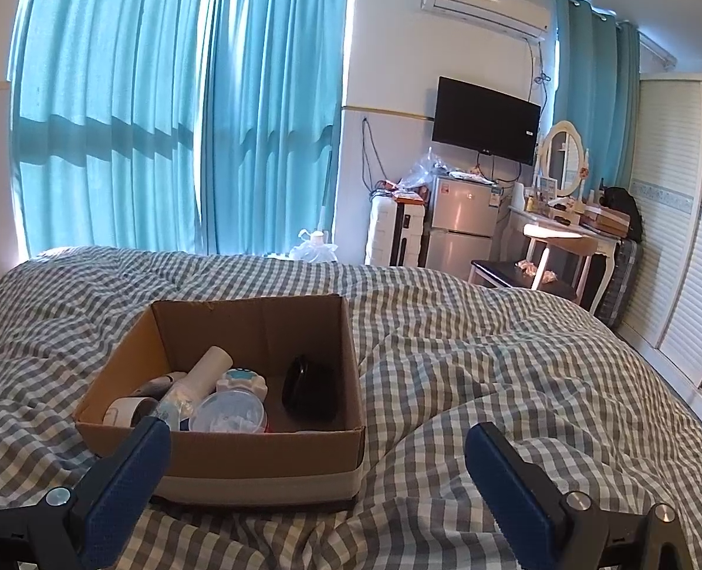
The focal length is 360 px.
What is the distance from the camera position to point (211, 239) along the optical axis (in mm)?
2363

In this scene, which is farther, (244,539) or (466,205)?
(466,205)

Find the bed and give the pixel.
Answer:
(467, 347)

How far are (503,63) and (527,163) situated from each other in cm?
71.1

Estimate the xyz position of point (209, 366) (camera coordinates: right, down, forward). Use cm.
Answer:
(-14.7, 8.4, 35.1)

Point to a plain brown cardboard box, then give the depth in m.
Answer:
[262,455], 0.212 m

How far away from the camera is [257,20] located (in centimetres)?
187.2

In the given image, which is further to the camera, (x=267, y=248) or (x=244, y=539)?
(x=267, y=248)

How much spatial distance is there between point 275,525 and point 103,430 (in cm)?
14.7

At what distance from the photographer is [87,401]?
21.7cm

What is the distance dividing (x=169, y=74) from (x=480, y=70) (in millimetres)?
1857

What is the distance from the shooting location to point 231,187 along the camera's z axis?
2283 mm

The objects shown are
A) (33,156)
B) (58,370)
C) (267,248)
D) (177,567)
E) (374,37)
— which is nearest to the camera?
(177,567)

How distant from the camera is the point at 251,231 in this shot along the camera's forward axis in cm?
241.9

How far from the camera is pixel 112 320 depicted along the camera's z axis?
43.8 cm

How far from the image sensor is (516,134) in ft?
6.789

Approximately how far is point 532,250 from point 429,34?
1.500 metres

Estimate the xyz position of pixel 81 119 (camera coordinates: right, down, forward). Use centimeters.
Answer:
(-95.3, -63.9, 94.5)

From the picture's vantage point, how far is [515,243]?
2.212 m
